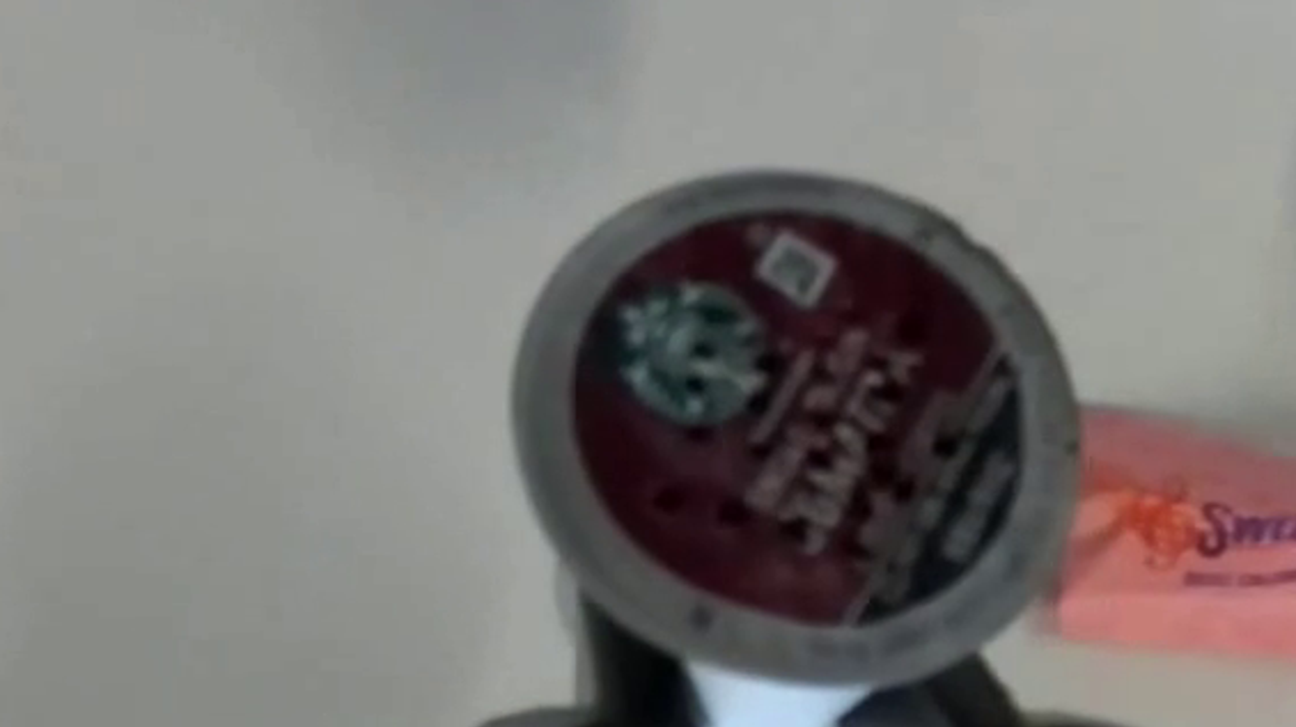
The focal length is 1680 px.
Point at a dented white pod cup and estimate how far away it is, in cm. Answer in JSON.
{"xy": [790, 381], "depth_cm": 13.8}
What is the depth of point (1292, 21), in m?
0.240
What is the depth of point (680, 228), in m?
0.142
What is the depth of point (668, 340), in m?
0.140
